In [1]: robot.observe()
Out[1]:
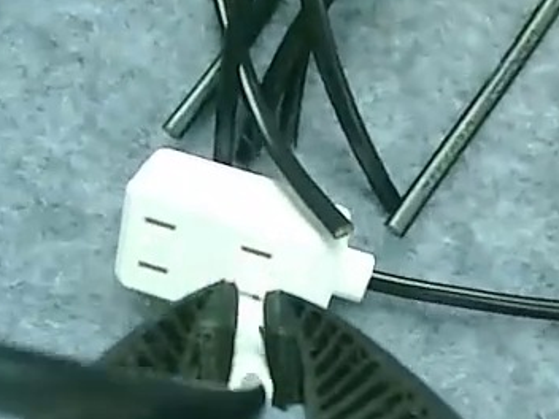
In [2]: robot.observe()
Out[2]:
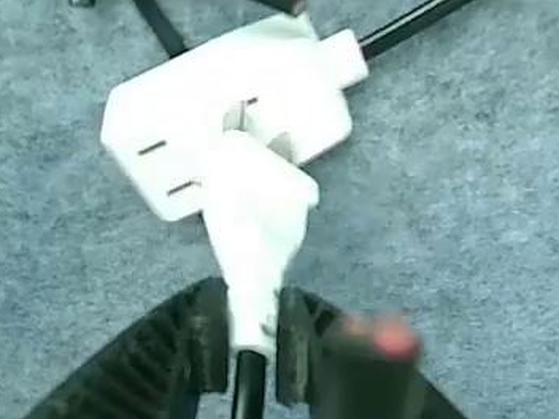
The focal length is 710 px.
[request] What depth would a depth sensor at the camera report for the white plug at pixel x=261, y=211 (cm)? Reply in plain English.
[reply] The camera sees the white plug at pixel x=261, y=211 at a depth of 13.6cm.
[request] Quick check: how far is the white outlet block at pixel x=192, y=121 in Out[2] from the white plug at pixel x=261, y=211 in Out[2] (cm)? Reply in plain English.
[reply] A string stretched from the white outlet block at pixel x=192, y=121 in Out[2] to the white plug at pixel x=261, y=211 in Out[2] would measure 2.9cm.
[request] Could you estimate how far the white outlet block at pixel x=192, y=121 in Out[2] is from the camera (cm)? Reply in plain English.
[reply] The scene depth at the white outlet block at pixel x=192, y=121 in Out[2] is 15.1cm.
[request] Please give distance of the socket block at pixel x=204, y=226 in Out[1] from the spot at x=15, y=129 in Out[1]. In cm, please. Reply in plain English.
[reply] The straight-line distance between the socket block at pixel x=204, y=226 in Out[1] and the spot at x=15, y=129 in Out[1] is 6.2cm.
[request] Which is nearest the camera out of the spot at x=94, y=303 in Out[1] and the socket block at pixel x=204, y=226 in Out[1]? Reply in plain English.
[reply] Looking at the spot at x=94, y=303 in Out[1] and the socket block at pixel x=204, y=226 in Out[1], the camera sits closer to the socket block at pixel x=204, y=226 in Out[1].
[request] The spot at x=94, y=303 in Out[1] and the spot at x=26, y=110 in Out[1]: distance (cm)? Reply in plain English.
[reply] The estimated distance from the spot at x=26, y=110 in Out[1] to the spot at x=94, y=303 in Out[1] is 5.2cm.
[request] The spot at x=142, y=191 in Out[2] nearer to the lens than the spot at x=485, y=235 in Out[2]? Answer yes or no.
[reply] yes
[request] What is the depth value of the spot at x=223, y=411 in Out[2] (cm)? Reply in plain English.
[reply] The distance from the camera to the spot at x=223, y=411 in Out[2] comes out to 21.3cm.
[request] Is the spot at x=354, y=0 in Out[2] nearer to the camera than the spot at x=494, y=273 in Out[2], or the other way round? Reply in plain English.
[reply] From the camera's viewpoint, the closer of the spot at x=494, y=273 in Out[2] and the spot at x=354, y=0 in Out[2] is the spot at x=354, y=0 in Out[2].
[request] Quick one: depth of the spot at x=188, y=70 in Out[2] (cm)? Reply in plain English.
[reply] The distance from the camera to the spot at x=188, y=70 in Out[2] is 15.0cm.
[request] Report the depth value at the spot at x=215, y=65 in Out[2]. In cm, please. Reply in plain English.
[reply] The spot at x=215, y=65 in Out[2] is at a depth of 14.9cm.
